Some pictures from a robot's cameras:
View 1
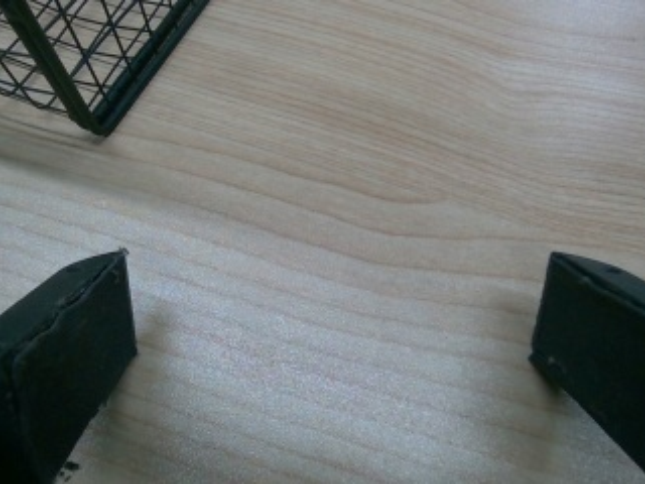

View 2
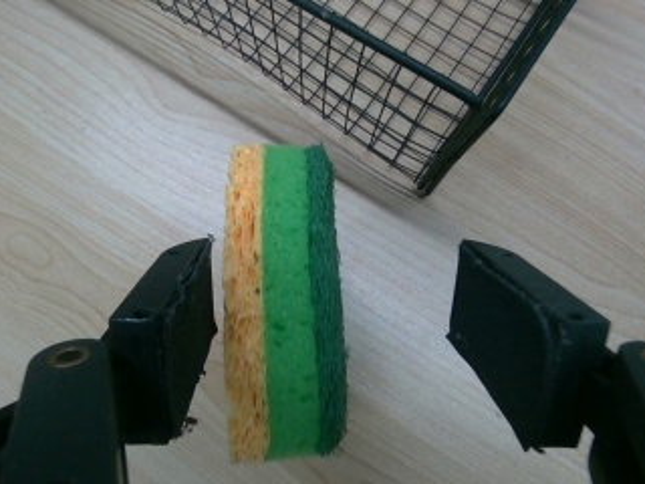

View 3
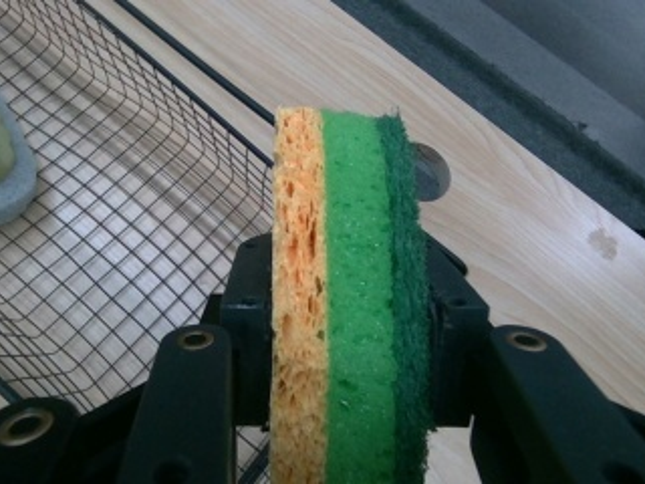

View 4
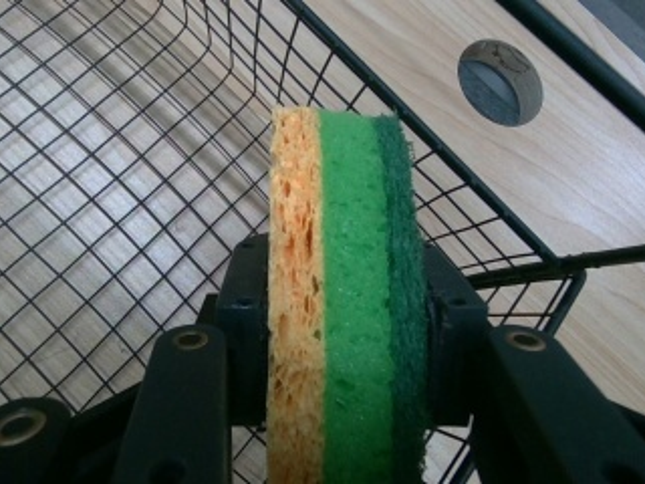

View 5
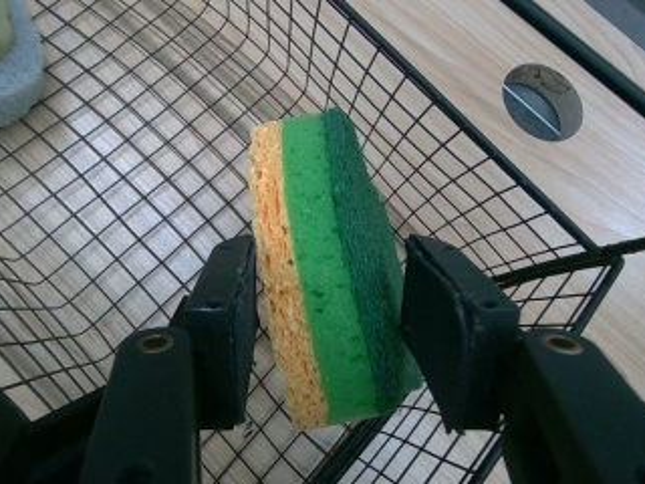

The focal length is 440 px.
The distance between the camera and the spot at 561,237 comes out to 0.230 metres.
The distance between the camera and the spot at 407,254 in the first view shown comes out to 0.109 metres.
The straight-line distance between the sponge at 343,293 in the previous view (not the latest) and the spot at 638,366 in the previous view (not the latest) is 0.206 metres.
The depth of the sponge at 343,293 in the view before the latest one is 0.073 metres.
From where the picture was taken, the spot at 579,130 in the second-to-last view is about 0.237 metres away.
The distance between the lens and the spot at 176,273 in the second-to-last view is 0.160 metres.
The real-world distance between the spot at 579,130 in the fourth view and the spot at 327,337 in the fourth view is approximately 0.226 metres.
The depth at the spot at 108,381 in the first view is 0.073 metres.
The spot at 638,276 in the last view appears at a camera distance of 0.234 metres.
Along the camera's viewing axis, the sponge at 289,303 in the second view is 0.095 metres out.
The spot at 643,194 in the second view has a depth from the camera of 0.210 metres.
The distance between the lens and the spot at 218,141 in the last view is 0.199 metres.
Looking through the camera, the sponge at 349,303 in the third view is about 0.073 metres away.
